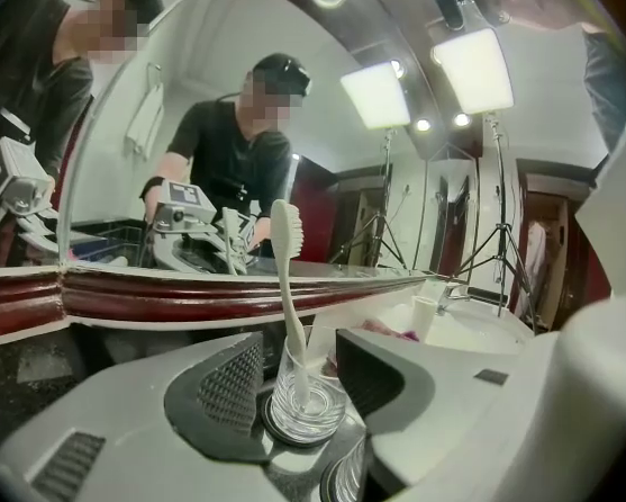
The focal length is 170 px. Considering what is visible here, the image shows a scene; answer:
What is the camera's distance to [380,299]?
33.2 cm

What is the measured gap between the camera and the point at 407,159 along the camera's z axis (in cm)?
154.2

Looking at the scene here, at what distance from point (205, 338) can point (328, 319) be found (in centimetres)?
15.2

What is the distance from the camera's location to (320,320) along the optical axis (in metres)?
0.209

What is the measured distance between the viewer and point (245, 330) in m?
0.137

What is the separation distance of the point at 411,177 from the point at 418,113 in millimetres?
706

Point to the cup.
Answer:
(305, 406)

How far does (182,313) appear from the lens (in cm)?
9.8

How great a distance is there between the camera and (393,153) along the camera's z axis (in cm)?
164.0

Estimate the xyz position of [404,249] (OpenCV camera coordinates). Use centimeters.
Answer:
(86.2, -1.3, 152.1)

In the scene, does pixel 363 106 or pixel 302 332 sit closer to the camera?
pixel 302 332

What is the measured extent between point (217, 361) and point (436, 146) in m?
1.807

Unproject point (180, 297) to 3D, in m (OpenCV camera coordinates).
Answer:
(-0.094, 0.034, 0.098)

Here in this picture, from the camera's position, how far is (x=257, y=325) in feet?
0.479

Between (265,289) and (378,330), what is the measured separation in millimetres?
230

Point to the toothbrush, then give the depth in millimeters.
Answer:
(286, 259), 85 millimeters

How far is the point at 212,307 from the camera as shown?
0.114m

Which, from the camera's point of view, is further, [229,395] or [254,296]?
[254,296]

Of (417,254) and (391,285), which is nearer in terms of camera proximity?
(391,285)
